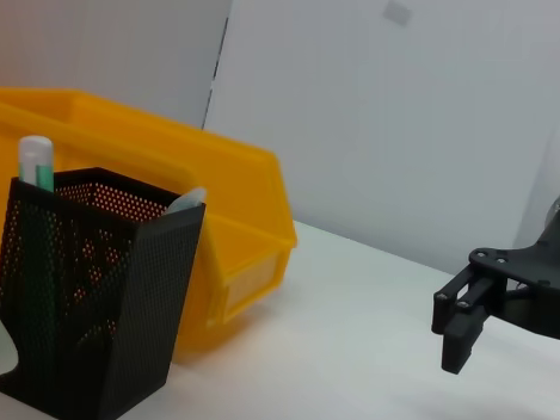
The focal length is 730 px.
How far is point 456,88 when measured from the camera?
2.703 ft

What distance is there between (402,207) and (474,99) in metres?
0.146

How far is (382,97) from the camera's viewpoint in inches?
33.29

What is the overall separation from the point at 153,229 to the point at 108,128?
0.259 meters

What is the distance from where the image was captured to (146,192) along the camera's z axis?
40.2 centimetres

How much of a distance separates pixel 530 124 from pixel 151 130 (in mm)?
453

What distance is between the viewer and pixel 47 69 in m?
0.606

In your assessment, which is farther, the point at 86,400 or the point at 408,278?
the point at 408,278

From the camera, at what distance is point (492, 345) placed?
61.4 centimetres

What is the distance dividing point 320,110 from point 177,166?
471 mm

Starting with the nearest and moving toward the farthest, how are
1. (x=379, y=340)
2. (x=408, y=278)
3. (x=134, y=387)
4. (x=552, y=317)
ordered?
(x=552, y=317)
(x=134, y=387)
(x=379, y=340)
(x=408, y=278)

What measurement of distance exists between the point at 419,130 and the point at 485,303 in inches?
20.30

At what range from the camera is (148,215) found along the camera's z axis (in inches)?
15.86

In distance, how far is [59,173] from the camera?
37.9 cm

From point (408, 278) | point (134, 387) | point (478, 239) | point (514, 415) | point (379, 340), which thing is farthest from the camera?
point (478, 239)

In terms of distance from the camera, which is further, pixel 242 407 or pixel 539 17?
pixel 539 17

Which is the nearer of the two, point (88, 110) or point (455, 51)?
point (88, 110)

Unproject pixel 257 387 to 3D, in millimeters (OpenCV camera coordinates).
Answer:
(-14, 108, 441)

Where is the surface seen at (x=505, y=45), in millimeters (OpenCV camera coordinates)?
(247, -180, 804)

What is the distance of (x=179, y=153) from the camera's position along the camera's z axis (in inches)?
21.97

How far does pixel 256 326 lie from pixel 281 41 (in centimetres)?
44.1

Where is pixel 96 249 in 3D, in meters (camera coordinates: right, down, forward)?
(-0.084, 0.018, 0.335)

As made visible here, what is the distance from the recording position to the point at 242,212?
0.550m
